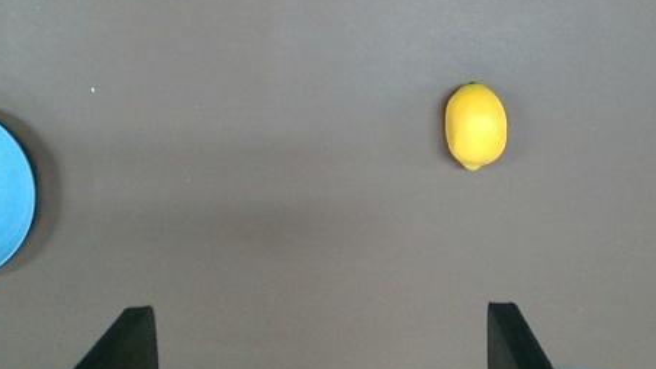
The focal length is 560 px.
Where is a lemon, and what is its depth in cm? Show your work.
Pixel: (476, 118)
Opposite edges: (476, 83), (476, 169)
Span in the image = 169 − 83 = 86 px
Real span ≈ 8.8 cm
Distance from the camera = focal length × real span ÷ span in the image = 560 × 8.8 ÷ 86 = 57.3 cm
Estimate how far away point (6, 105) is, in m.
0.626
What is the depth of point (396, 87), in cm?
62.1
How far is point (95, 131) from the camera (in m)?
0.627
